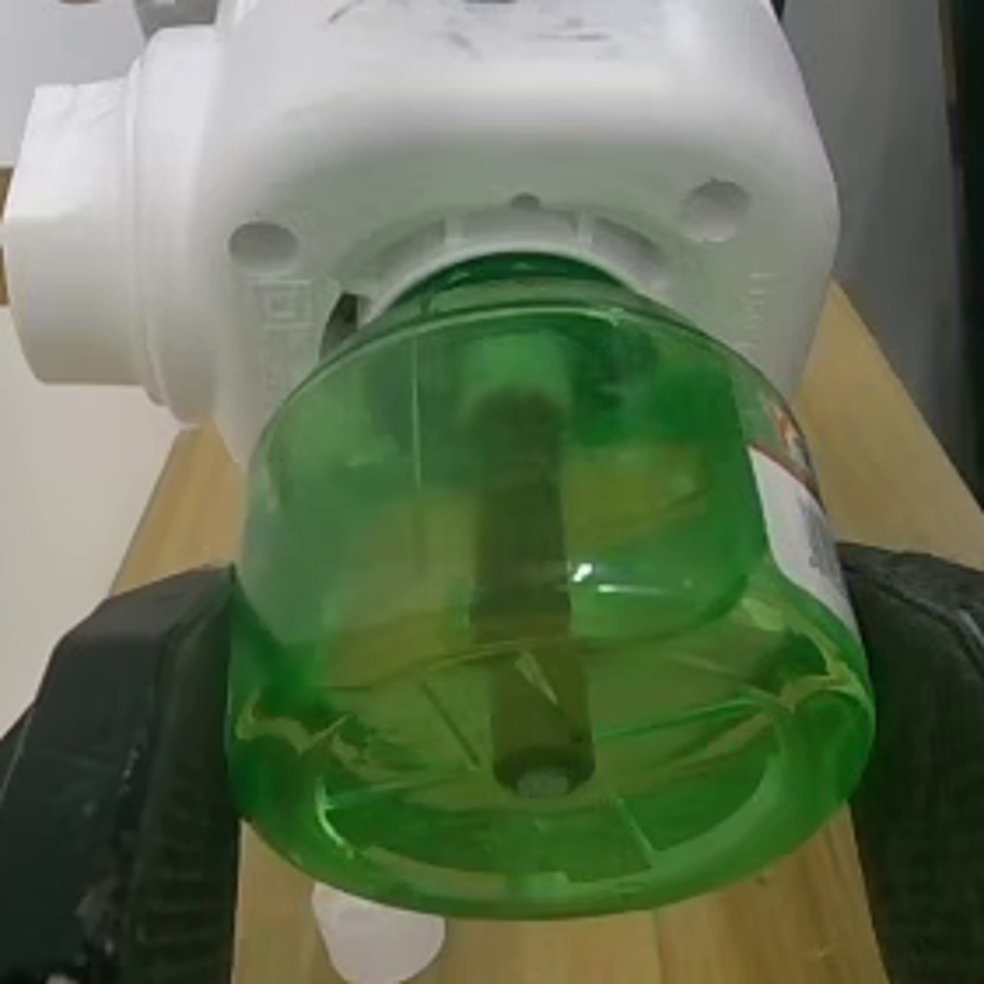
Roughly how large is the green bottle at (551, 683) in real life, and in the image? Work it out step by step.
Physical size ~ 4.7 cm
Edges: (551, 260), (551, 915)
Apparent size = 915 - 260 = 655 px
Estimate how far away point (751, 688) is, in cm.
8.6
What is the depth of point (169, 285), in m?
0.112
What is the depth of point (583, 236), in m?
0.103
